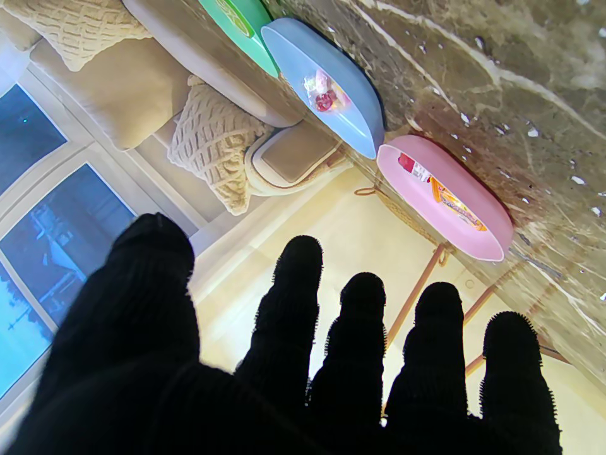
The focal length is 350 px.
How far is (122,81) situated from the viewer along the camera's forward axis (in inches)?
27.59

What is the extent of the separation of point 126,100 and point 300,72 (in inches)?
20.02

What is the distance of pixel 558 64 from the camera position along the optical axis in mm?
116

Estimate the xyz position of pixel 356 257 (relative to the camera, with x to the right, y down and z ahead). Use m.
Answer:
(0.097, 0.053, 0.609)

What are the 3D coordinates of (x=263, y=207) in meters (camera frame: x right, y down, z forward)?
(-0.067, -0.035, 0.608)

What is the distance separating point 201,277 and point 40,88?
19.44 inches

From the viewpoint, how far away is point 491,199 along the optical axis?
0.23 metres

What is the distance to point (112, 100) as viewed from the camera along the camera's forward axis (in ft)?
2.22

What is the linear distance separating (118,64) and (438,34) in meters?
0.75

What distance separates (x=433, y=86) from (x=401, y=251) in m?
0.44

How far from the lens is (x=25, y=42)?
696 mm

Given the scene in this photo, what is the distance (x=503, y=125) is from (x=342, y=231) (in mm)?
460

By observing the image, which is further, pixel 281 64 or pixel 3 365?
pixel 3 365

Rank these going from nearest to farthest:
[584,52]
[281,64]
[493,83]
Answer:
[584,52], [493,83], [281,64]

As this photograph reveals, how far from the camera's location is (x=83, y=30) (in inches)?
29.35

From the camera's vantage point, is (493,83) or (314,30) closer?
(493,83)

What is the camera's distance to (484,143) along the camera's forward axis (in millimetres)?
196

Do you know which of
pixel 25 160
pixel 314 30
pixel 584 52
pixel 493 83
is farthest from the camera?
pixel 25 160

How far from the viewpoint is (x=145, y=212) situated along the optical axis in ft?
1.96

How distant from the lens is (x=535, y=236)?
0.783ft

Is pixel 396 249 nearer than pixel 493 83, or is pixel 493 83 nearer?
pixel 493 83

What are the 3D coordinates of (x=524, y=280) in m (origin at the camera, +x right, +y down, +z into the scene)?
(0.232, 0.055, 0.346)

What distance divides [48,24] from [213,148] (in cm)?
46.9
